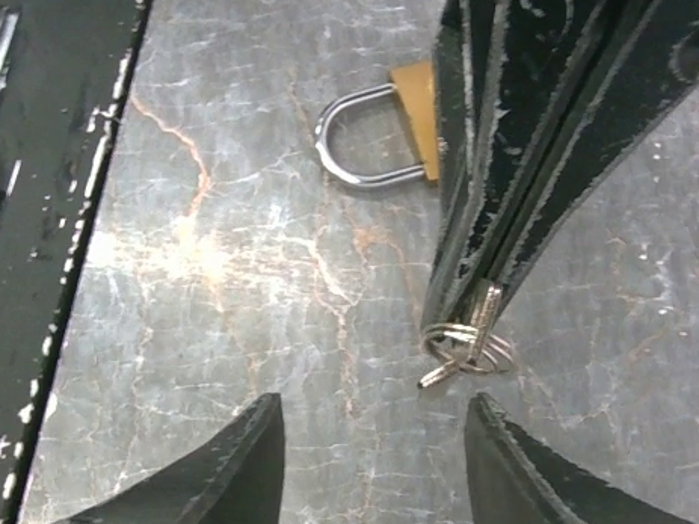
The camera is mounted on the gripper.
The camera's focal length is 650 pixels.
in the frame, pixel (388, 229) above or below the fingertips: above
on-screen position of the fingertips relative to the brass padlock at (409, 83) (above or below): below
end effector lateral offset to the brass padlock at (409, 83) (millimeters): right by 16
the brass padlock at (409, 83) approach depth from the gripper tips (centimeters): 24
